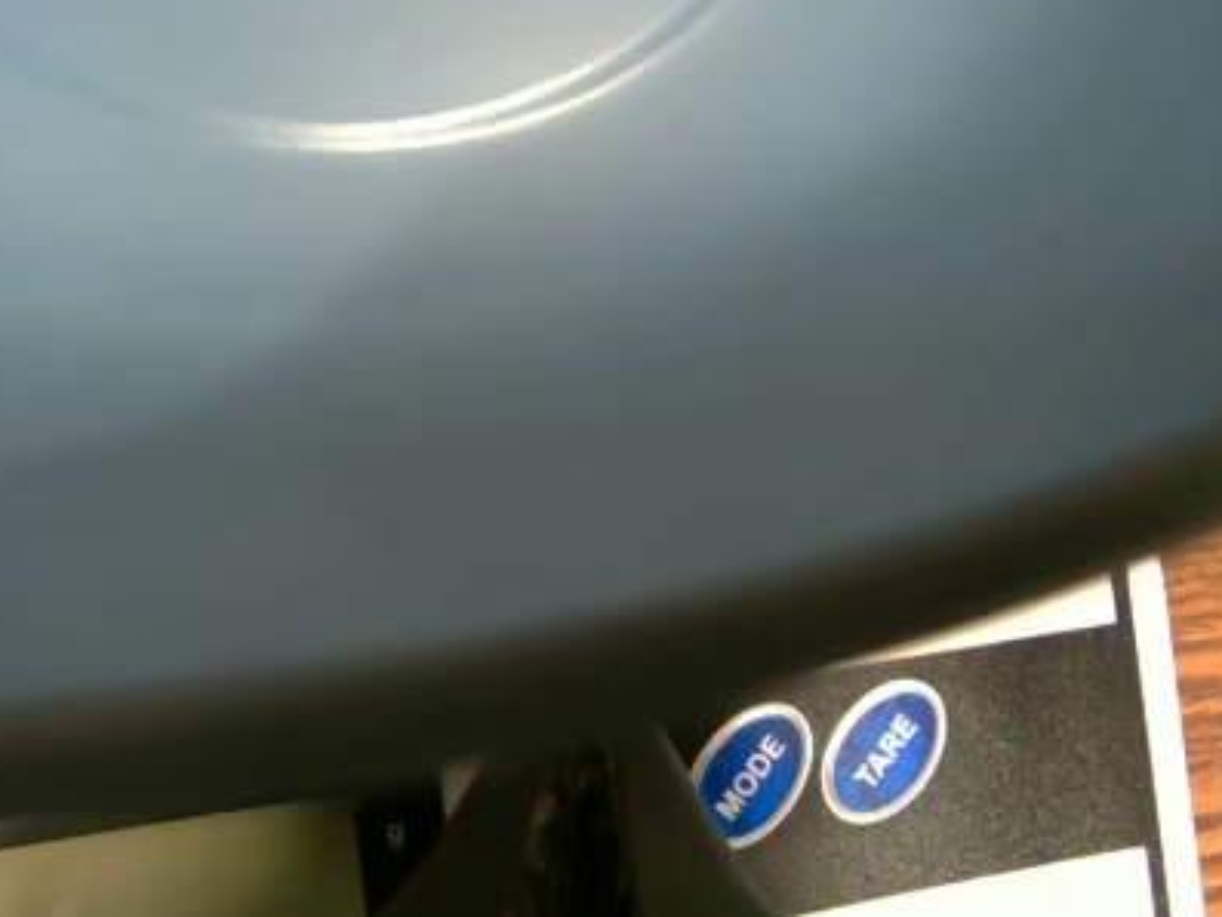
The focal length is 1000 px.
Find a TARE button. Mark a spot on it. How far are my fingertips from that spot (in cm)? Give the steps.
Where the fingertips would meet: at (589, 737), depth ≈ 9.5 cm
TARE button: at (884, 752), depth ≈ 10.2 cm
Ahead = object depth − fingertip depth = 10.2 − 9.5 = 0.7 cm
Right of the fingertips ≈ 3.0 cm
Down from the fingertips ≈ 0.4 cm
Distance = √(ahead² + right² + down²) = √(0.7² + 3.0² + 0.4²) = 3.1 cm
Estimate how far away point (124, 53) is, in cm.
11.0
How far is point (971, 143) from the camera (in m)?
0.122
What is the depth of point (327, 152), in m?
0.112
